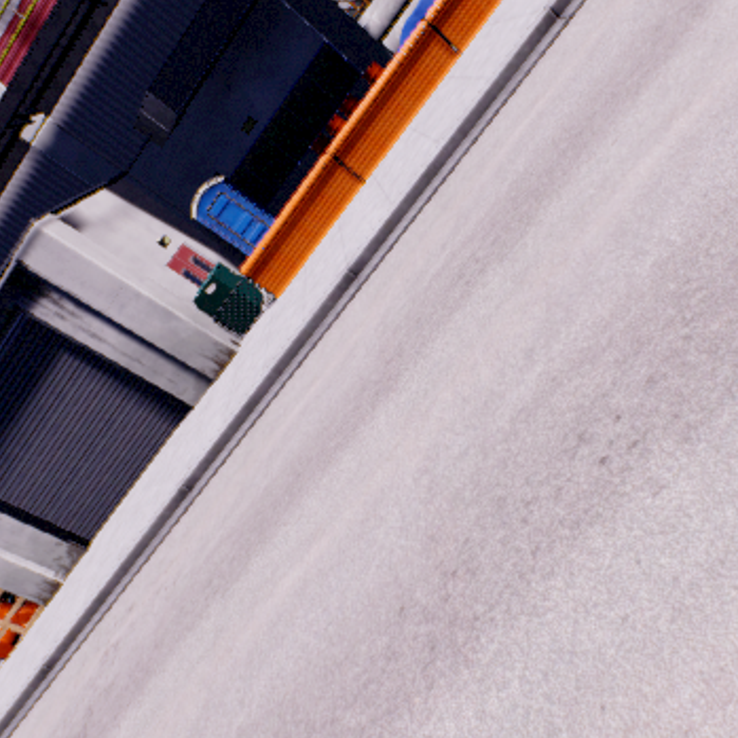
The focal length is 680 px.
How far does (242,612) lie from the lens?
7260mm

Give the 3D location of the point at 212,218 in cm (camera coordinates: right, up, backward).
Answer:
(-463, 454, -2143)

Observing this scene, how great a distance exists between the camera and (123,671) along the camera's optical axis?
32.2ft

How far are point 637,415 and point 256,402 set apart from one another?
9.10 m

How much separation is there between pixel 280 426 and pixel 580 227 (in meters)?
5.99

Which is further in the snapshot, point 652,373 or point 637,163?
point 637,163

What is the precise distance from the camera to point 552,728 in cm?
302

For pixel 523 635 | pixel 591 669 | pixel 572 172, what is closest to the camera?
pixel 591 669

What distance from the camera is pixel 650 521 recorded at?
322 cm

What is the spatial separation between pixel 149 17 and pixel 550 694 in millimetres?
22539

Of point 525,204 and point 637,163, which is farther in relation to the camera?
point 525,204

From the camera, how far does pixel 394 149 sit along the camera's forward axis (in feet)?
47.6

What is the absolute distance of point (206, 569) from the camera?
365 inches

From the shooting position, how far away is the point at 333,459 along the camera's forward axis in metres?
7.58

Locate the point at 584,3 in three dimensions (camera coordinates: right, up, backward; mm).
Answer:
(3154, 5278, -9656)

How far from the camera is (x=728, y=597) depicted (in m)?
2.63

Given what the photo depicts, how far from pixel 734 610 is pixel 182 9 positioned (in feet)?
74.4

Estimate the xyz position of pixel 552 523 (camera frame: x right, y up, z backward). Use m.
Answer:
(1.09, -0.91, -3.83)

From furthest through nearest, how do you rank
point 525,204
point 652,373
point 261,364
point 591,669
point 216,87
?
1. point 216,87
2. point 261,364
3. point 525,204
4. point 652,373
5. point 591,669

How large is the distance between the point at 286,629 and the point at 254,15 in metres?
19.9

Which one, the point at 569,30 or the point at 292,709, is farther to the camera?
the point at 569,30

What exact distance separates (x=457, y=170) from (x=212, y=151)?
14.3m

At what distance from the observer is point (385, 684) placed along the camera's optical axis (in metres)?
4.34
